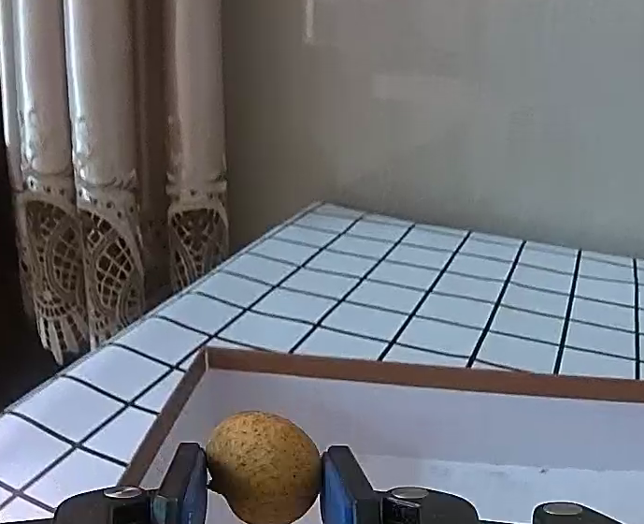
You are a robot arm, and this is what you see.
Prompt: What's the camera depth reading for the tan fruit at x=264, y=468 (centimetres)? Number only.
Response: 14.0

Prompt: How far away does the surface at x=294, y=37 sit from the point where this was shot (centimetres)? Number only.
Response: 63.1

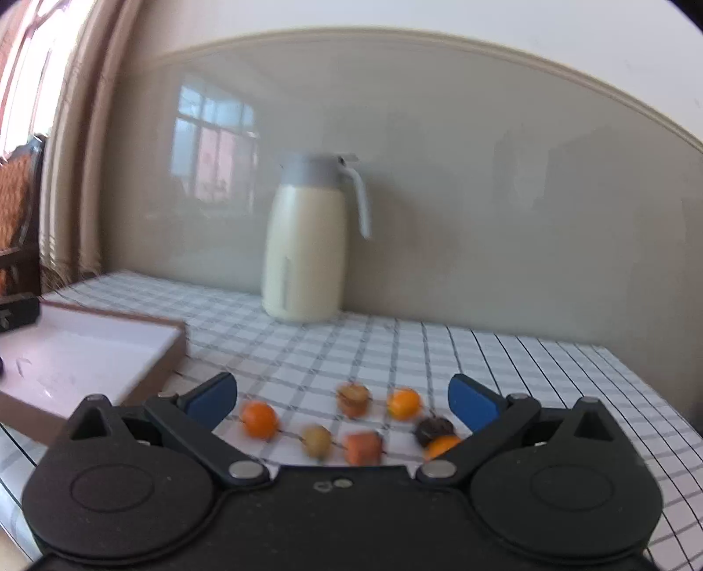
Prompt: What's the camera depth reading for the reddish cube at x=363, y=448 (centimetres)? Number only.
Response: 24.0

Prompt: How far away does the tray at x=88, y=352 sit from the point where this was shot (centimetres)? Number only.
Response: 32.4

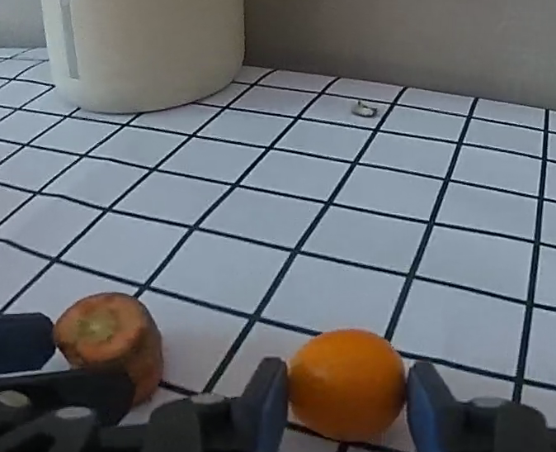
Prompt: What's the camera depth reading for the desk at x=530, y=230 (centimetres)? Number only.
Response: 25.7

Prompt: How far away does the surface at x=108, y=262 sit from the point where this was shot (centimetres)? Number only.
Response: 25.2

